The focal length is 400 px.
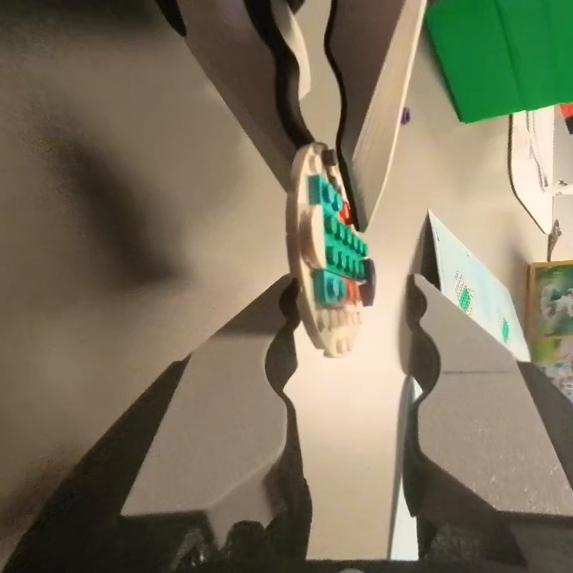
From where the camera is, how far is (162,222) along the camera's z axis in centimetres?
15.0

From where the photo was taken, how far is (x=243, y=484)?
0.067 meters

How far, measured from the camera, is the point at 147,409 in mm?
86

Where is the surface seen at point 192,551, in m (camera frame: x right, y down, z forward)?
(-0.013, 0.040, 0.061)

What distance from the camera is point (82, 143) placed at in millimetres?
136

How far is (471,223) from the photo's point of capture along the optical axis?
1.065ft

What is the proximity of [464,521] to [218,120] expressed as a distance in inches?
6.25

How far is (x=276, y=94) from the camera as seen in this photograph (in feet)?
0.371

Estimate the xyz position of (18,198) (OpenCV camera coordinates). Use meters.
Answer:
(-0.070, -0.022, 0.125)

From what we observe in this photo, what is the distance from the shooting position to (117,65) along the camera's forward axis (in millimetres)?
146

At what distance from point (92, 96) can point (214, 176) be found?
4.3 centimetres

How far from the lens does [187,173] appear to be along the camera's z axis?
158 mm

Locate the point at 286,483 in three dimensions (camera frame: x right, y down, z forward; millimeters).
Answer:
(1, 36, 72)

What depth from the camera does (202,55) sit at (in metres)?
0.116
